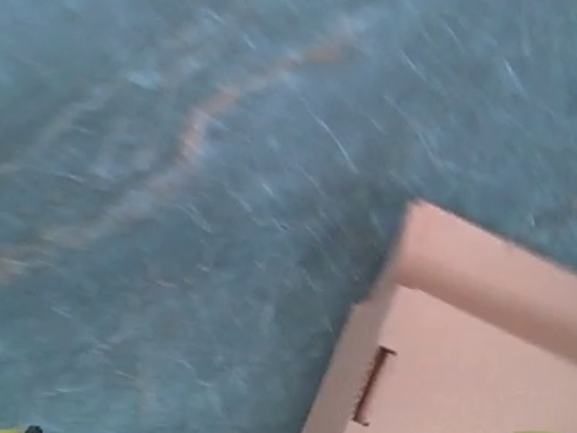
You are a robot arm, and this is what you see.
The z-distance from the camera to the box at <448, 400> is 7.1 inches.
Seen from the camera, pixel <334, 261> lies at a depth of 9.2 inches.
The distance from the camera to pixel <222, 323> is 8.6 inches.
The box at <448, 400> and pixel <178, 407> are 3.1 inches apart.
